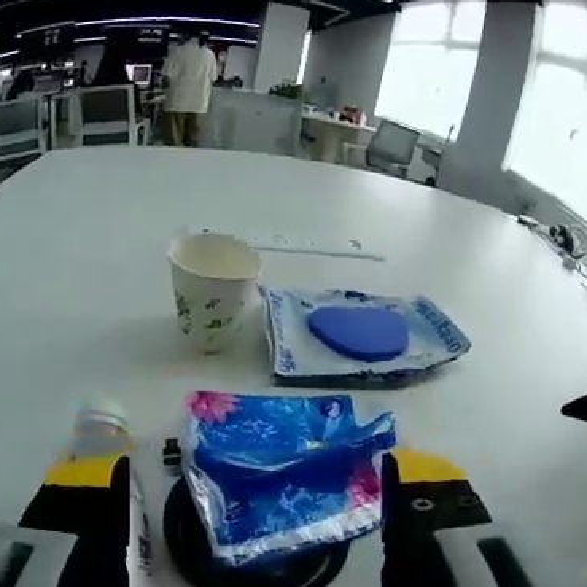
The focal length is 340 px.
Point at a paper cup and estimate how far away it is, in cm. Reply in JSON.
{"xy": [225, 280], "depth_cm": 22.9}
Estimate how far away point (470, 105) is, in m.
2.116
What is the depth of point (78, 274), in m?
0.337
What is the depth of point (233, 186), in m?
0.630
